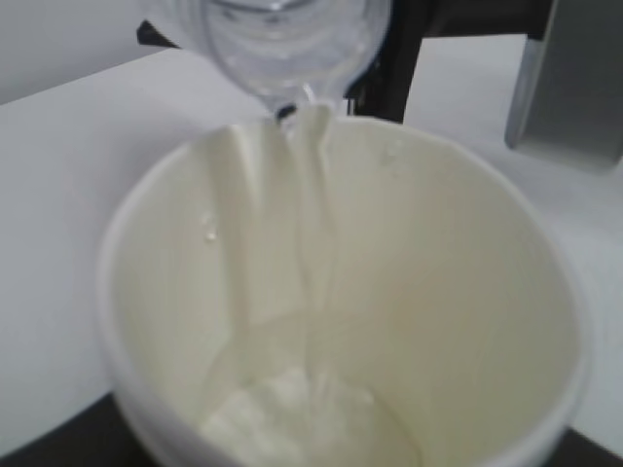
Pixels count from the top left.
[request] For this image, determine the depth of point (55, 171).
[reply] Approximately 0.279 meters
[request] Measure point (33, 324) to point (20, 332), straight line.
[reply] Approximately 0.005 meters
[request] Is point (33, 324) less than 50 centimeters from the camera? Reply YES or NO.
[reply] YES
